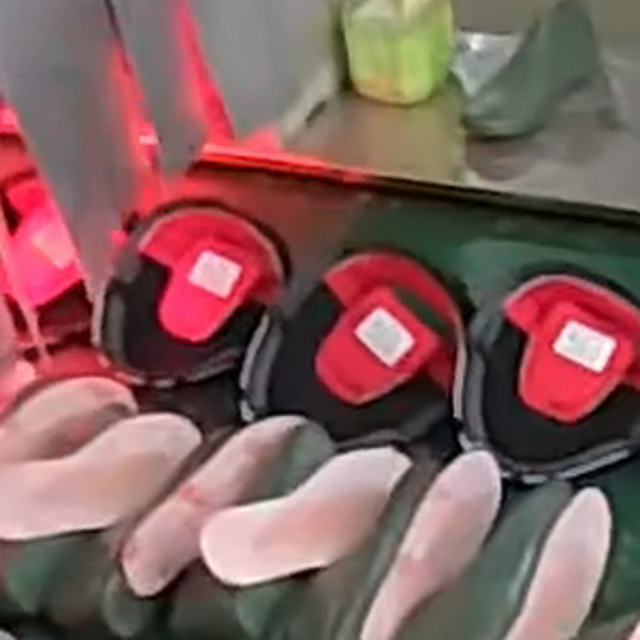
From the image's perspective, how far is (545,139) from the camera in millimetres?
1313

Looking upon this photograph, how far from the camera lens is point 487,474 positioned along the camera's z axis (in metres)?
0.979

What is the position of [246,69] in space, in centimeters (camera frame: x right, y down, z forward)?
(-5.6, -19.6, 129.1)

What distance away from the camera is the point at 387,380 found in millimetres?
1092

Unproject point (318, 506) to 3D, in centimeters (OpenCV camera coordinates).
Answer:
(-0.1, 11.2, 96.0)

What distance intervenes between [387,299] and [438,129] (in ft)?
1.037

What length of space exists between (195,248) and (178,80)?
0.125m

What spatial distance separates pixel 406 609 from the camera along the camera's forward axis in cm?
89.6

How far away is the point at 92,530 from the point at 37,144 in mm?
254

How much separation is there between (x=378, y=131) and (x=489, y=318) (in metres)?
0.368

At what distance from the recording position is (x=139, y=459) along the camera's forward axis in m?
1.049

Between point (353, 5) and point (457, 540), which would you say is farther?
point (353, 5)

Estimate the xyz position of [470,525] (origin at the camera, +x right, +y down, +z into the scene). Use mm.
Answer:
(89, 123, 949)

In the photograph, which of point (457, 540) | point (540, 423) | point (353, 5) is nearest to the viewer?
point (457, 540)

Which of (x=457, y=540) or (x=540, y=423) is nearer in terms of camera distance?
(x=457, y=540)

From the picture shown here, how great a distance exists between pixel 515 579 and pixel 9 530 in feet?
1.037

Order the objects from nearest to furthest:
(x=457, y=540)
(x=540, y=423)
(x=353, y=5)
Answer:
(x=457, y=540) → (x=540, y=423) → (x=353, y=5)

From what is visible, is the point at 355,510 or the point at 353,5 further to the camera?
the point at 353,5

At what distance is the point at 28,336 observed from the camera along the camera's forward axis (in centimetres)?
109.5

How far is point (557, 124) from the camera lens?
1.328 m

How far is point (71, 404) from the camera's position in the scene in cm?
106.7

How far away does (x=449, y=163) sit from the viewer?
1.386m

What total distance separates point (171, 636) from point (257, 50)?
529mm
